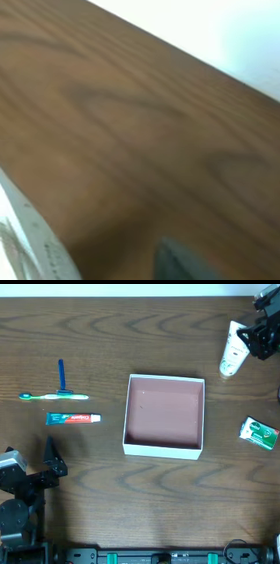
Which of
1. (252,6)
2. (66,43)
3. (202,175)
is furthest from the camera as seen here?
(66,43)

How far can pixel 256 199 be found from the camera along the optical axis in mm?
339

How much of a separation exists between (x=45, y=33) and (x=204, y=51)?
0.510ft

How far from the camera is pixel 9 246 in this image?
9.2 centimetres

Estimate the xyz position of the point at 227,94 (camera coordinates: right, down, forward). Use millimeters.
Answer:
(79, -43, 378)

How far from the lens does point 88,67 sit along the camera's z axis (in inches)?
14.15

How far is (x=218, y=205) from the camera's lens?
1.084ft

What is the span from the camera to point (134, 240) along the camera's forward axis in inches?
11.94

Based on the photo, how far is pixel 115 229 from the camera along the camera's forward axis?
303 mm

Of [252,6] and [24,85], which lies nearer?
[252,6]

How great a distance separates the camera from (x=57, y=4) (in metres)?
0.384

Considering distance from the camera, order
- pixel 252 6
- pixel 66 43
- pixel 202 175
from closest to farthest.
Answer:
pixel 252 6 < pixel 202 175 < pixel 66 43

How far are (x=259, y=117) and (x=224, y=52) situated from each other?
68 millimetres

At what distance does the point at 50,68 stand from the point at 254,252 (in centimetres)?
23.4

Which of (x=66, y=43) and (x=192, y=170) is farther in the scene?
(x=66, y=43)

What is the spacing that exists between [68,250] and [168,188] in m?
0.098

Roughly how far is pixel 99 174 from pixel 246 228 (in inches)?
4.92

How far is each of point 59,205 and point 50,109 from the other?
89 millimetres

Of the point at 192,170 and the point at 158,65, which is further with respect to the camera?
the point at 158,65

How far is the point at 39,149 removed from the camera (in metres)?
0.316

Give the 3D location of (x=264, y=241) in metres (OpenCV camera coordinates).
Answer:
(0.095, 0.079, 0.326)

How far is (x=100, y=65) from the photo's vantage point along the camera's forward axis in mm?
363

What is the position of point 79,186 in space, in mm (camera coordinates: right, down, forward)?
(-51, 39, 311)
